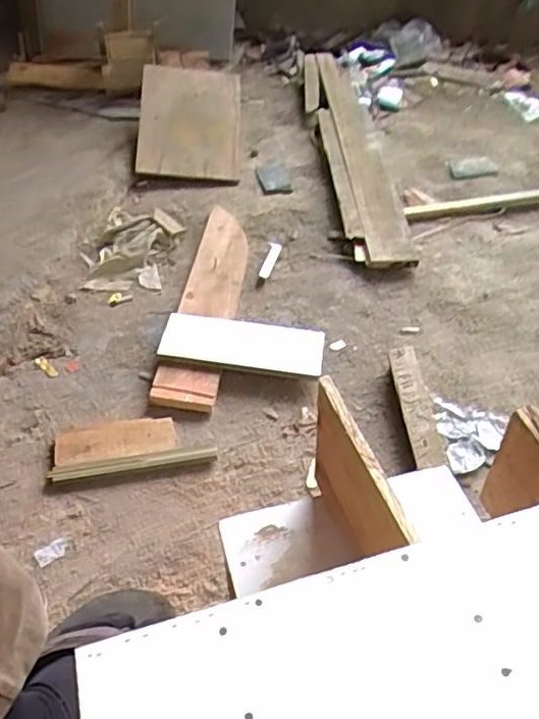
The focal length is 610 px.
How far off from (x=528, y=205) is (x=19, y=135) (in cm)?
125.5

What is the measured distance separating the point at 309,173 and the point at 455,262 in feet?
1.461

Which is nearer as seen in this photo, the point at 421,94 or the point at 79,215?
the point at 79,215

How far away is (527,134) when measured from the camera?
1651mm

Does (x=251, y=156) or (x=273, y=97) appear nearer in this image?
(x=251, y=156)

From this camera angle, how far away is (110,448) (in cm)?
87.7

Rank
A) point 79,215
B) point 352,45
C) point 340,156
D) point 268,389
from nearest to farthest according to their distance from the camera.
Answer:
1. point 268,389
2. point 79,215
3. point 340,156
4. point 352,45

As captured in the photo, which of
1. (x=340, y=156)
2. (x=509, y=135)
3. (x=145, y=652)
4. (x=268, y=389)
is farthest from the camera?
(x=509, y=135)

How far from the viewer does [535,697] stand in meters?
0.296

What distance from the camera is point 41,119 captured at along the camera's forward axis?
1.621m

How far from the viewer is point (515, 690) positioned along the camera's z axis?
29.8 cm

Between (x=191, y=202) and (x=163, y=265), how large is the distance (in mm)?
228

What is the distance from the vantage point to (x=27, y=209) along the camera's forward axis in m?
1.273

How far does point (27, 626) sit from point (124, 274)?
762 mm

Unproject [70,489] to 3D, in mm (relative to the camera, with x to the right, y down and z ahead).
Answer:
(-274, 178, 832)

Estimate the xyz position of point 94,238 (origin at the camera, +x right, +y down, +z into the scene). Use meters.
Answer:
(-0.357, -0.246, 1.249)

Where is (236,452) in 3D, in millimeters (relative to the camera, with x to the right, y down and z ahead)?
(-48, 136, 893)

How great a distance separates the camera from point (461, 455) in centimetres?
90.4

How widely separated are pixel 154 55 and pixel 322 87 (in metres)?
0.477

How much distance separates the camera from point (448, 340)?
1.091 metres

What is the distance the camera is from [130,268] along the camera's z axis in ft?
3.899

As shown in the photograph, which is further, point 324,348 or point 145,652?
point 324,348

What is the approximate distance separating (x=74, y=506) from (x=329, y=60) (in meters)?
1.527
